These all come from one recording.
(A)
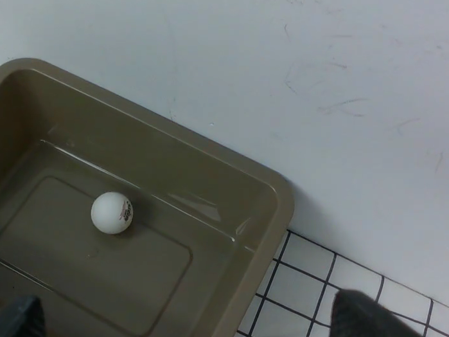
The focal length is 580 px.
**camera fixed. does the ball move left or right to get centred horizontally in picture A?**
right

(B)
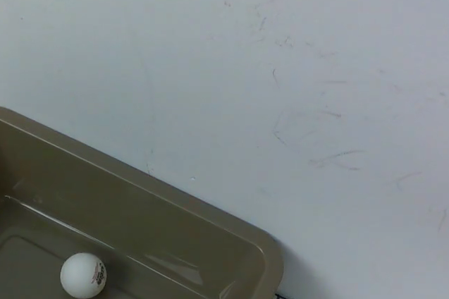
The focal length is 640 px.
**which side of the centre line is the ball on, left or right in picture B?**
left

